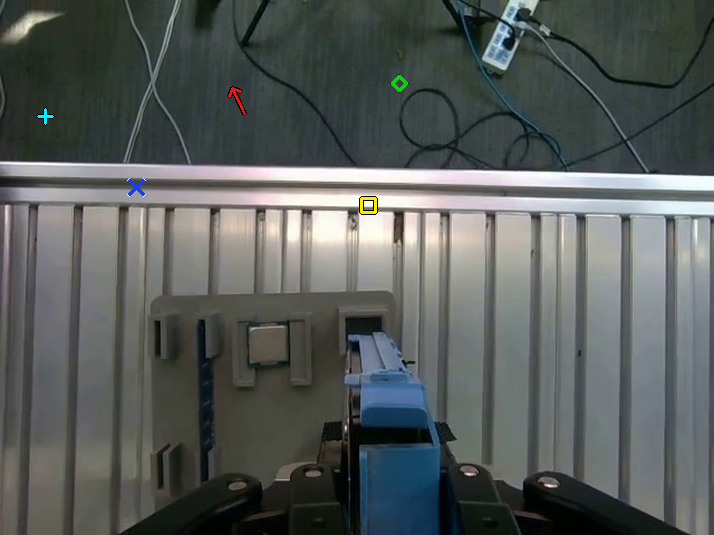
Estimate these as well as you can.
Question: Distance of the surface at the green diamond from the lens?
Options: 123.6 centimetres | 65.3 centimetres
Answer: 123.6 centimetres

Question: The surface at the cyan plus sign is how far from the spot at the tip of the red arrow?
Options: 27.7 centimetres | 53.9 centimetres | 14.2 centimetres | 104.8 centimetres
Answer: 53.9 centimetres

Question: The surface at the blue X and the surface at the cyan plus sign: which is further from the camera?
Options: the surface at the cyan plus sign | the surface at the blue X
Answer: the surface at the cyan plus sign

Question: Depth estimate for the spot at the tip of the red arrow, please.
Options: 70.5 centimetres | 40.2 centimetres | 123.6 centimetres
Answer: 123.6 centimetres

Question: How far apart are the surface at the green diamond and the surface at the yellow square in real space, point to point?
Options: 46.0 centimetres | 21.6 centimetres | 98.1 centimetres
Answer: 98.1 centimetres

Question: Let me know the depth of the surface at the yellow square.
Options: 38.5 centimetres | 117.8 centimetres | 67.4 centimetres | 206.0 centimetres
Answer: 38.5 centimetres

